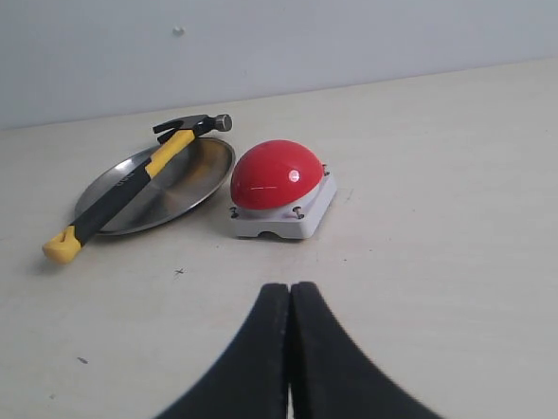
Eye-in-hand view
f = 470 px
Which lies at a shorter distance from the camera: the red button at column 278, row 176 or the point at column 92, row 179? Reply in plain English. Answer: Of the point at column 92, row 179 and the red button at column 278, row 176, the one nearer the lens is the red button at column 278, row 176.
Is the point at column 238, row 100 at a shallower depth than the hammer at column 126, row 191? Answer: no
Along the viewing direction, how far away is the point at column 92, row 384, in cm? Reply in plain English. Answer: Seen from the camera, the point at column 92, row 384 lies at a depth of 36.4 cm.
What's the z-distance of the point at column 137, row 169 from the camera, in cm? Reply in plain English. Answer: The camera depth at the point at column 137, row 169 is 53.5 cm.
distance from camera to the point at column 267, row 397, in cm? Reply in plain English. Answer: The z-distance from the camera to the point at column 267, row 397 is 7.0 cm.
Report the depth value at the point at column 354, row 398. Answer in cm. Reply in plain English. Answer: The point at column 354, row 398 lies at roughly 7.0 cm from the camera.
